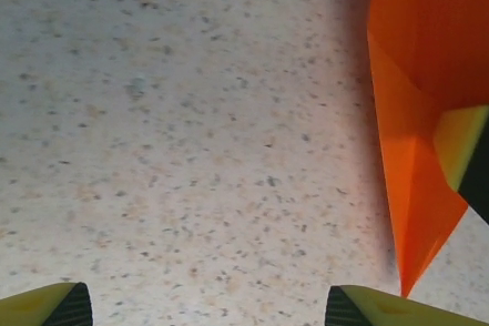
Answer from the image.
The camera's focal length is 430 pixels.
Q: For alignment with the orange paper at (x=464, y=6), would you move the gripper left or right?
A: right
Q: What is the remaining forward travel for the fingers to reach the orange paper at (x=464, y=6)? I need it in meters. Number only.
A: 0.136
